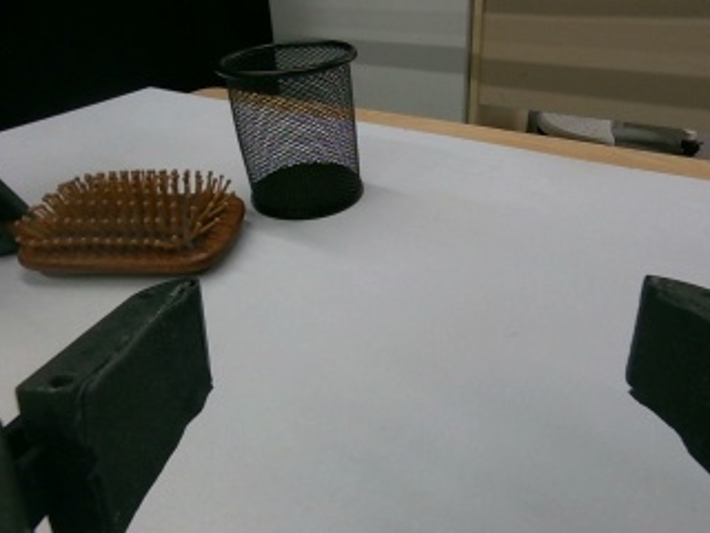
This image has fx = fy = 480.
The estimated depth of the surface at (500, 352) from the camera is 8.4 in.
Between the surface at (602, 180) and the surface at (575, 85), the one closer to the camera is the surface at (602, 180).
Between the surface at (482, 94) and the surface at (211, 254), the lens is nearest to the surface at (211, 254).
